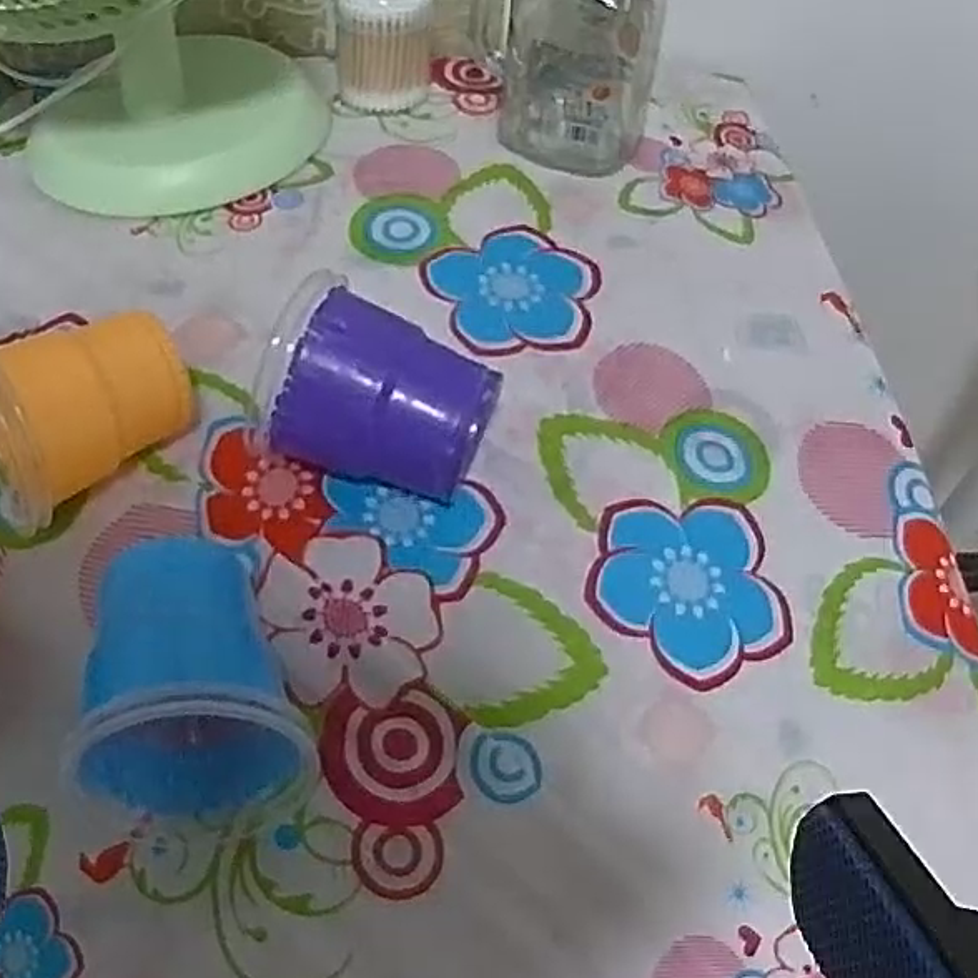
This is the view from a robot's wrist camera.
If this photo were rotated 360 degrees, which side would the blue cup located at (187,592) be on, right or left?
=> Left.
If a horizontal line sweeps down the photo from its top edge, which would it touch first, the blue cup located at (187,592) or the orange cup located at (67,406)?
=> The orange cup.
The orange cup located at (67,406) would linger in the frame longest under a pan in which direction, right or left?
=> Left.
